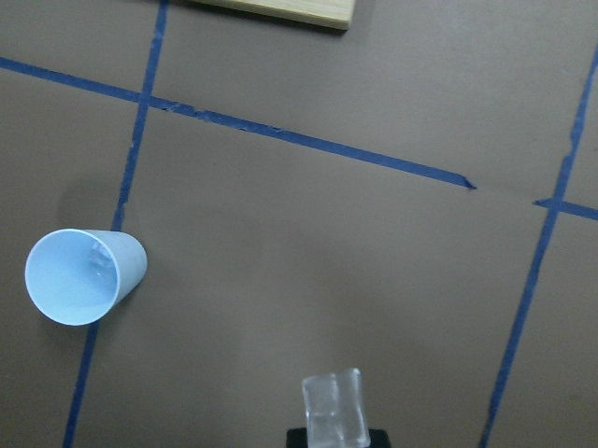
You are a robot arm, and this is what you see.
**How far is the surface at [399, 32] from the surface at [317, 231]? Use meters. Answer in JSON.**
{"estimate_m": 0.196}

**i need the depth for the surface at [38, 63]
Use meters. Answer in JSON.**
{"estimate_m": 0.414}

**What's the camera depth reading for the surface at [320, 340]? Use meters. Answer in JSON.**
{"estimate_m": 0.415}

